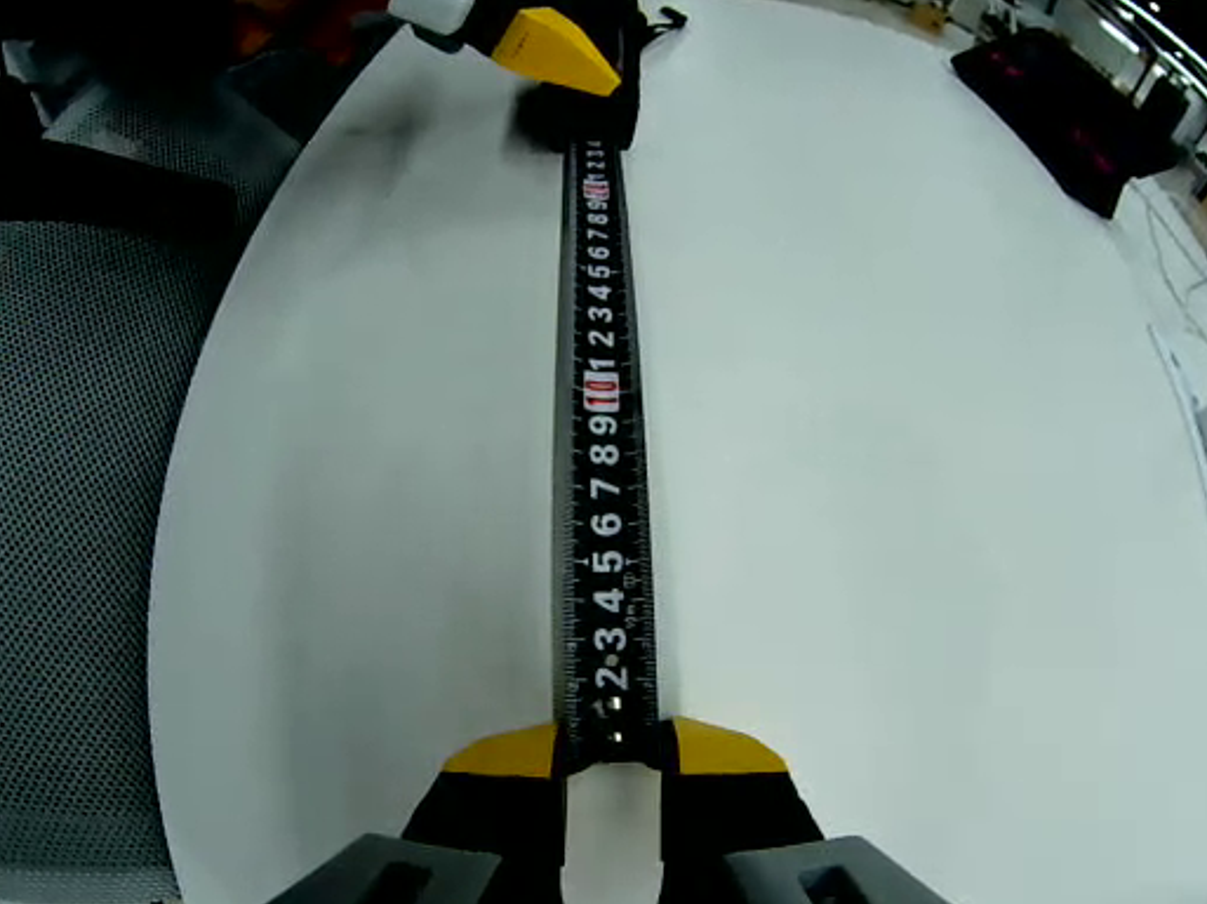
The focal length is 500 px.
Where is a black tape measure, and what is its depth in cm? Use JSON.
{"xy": [605, 620], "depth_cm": 11.6}
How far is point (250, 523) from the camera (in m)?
0.144
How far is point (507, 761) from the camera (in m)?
0.083
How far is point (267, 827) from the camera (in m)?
0.109
